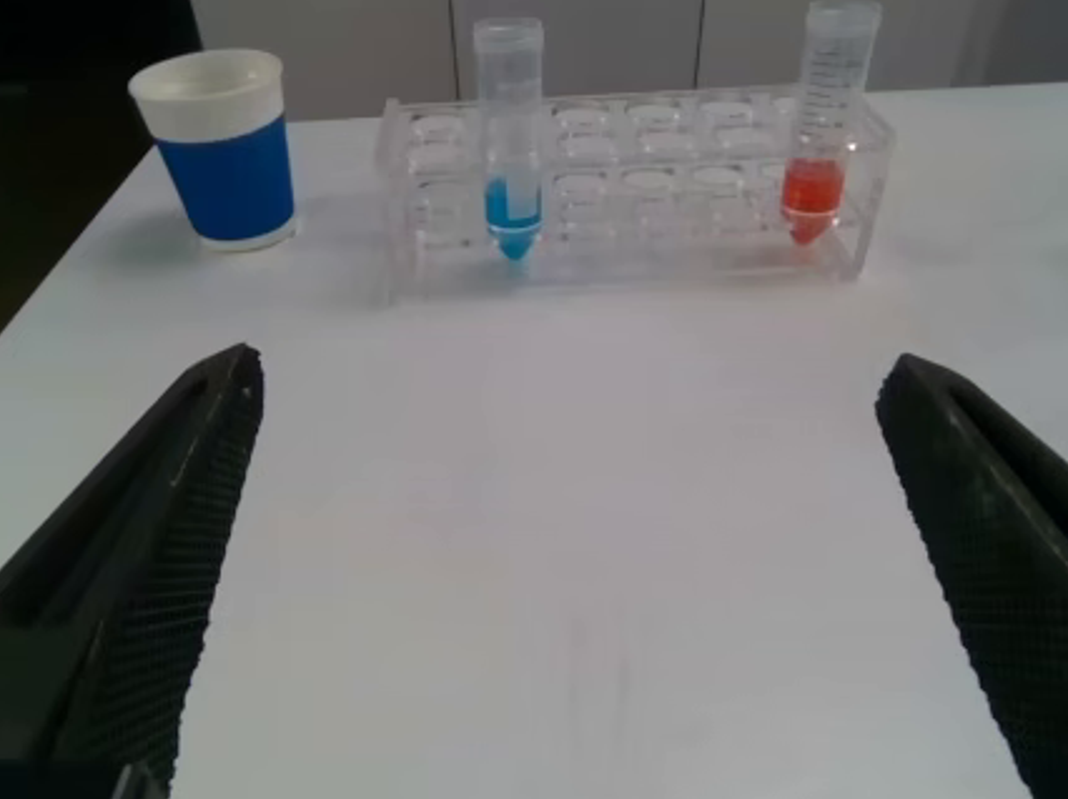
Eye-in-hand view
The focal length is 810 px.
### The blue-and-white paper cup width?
0.063 meters

